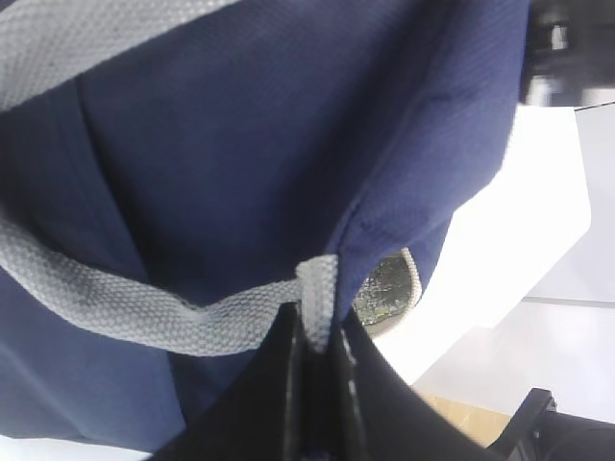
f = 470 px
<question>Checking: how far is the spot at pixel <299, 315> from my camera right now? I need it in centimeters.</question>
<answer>10.8</answer>
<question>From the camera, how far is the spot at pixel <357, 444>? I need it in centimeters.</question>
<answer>6.4</answer>
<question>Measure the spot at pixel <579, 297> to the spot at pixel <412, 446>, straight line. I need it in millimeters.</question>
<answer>936</answer>
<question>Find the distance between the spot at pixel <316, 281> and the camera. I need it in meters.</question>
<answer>0.106</answer>
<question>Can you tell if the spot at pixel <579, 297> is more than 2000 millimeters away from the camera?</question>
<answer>no</answer>
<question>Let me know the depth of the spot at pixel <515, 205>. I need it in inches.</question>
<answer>26.6</answer>
